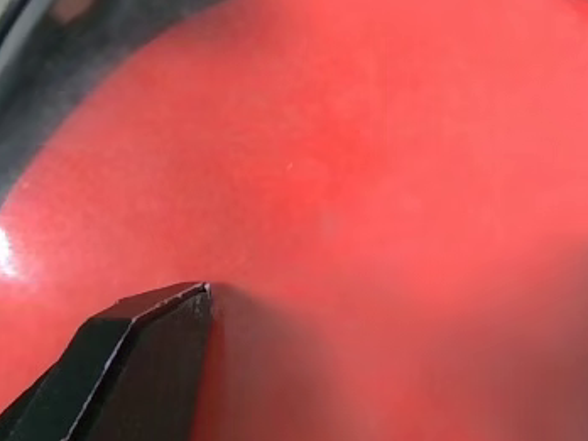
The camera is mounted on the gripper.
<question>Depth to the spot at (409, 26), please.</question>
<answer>I'd say 12.4 cm.</answer>
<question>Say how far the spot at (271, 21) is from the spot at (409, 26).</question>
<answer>They're about 2.6 cm apart.</answer>
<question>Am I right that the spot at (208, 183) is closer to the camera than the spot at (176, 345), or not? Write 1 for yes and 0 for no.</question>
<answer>0</answer>
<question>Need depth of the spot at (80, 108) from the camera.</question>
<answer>Around 11.6 cm.</answer>
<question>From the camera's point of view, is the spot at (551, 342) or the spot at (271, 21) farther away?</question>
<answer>The spot at (271, 21) is further away.</answer>
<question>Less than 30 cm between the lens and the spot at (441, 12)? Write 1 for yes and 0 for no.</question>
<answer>1</answer>
